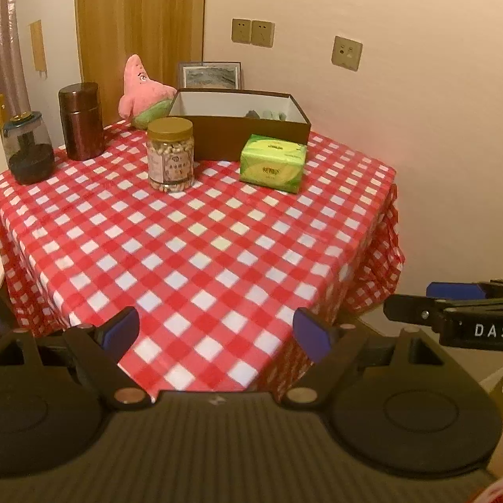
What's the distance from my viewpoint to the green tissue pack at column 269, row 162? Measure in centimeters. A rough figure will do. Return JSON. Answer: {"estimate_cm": 58}
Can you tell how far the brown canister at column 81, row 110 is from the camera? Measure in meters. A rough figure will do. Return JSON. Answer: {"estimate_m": 0.62}
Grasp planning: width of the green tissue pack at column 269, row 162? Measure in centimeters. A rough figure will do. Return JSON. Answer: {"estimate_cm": 13}
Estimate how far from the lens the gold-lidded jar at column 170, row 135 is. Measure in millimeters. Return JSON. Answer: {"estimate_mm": 531}
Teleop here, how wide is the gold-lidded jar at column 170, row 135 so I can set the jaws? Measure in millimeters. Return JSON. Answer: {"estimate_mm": 94}
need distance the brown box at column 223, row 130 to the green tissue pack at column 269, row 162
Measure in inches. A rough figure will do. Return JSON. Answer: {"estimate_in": 6}
